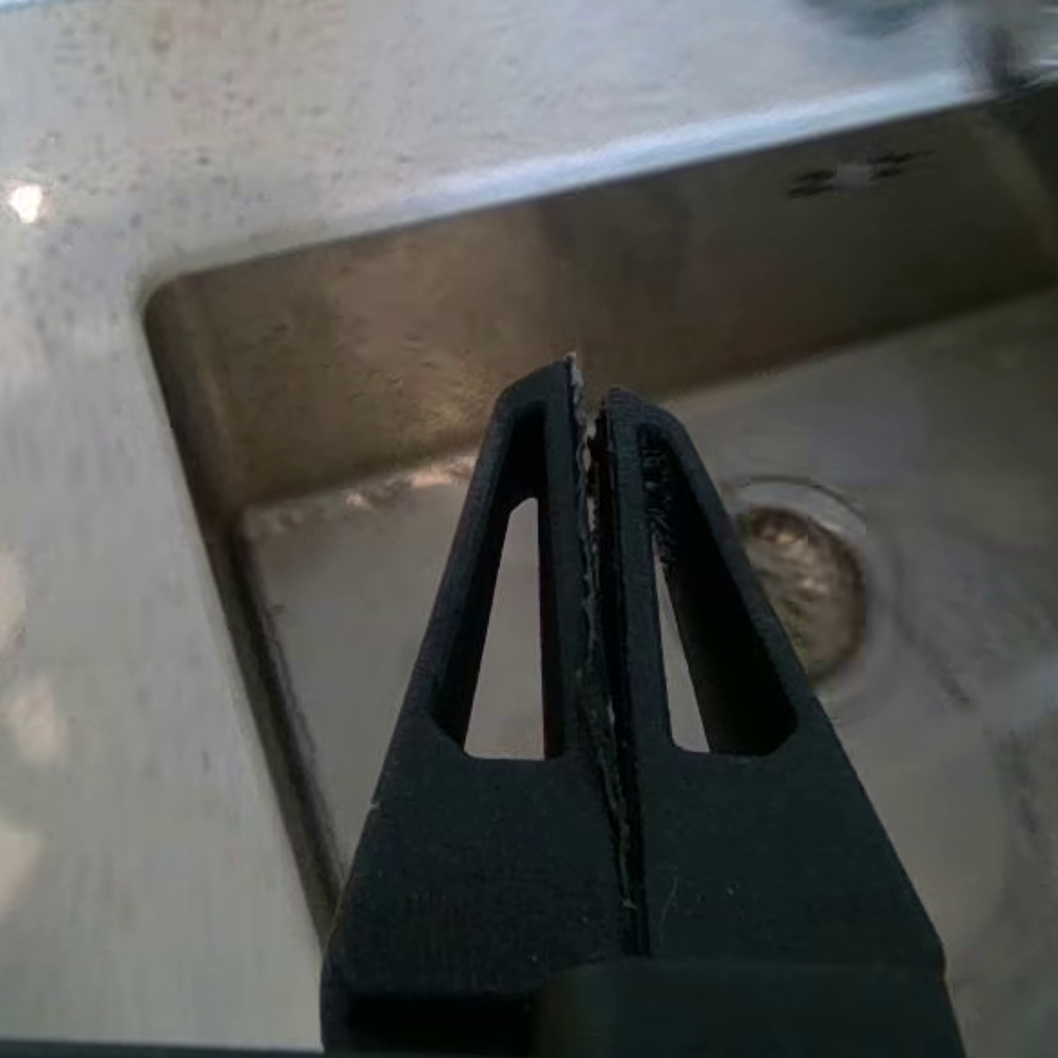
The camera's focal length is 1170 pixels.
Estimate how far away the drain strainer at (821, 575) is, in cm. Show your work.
Real size ≈ 9.0 cm
Edge pixels: (772, 480), (860, 651)
Size in the image = √((860 - 772)² + (651 - 480)²) = 192 px
Distance from the camera = focal length × real size / size in the image = 1170 × 9.0 / 192 = 54.8 cm
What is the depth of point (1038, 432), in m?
0.597
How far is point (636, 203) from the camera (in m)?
0.405
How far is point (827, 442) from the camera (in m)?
0.577
